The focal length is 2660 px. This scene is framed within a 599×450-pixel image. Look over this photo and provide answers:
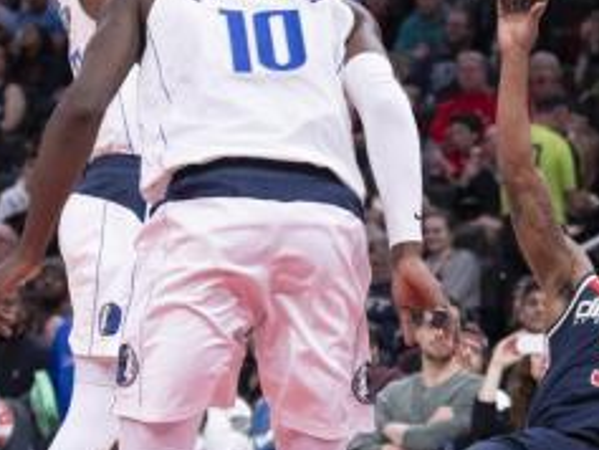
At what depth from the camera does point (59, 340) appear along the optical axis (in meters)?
13.6

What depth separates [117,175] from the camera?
7.01m

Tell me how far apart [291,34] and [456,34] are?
11.5 metres

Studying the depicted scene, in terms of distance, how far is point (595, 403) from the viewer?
300 inches

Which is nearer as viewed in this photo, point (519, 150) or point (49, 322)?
point (519, 150)

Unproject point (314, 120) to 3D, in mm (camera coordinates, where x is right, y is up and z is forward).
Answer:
(33, 230, 5853)

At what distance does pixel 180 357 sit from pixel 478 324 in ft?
28.8

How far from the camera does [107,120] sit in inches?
278

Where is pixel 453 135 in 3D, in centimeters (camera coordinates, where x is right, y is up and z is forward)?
(94, 54, 1613)

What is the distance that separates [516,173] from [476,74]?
8799mm

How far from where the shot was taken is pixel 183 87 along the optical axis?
5.87 metres

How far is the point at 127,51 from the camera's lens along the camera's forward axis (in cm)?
590

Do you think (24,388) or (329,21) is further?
(24,388)

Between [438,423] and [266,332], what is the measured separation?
6.17 meters

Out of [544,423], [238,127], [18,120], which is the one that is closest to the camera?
[238,127]

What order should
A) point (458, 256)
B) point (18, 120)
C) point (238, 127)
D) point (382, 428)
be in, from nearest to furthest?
1. point (238, 127)
2. point (382, 428)
3. point (458, 256)
4. point (18, 120)

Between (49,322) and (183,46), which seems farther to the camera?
(49,322)

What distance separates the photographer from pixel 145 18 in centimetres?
594

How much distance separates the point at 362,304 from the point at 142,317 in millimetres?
491

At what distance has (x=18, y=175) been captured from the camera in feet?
57.4

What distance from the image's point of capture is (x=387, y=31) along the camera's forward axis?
1832 cm

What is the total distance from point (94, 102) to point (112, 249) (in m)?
1.07

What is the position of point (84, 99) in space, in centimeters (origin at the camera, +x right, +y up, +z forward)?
(-47, 27, 582)
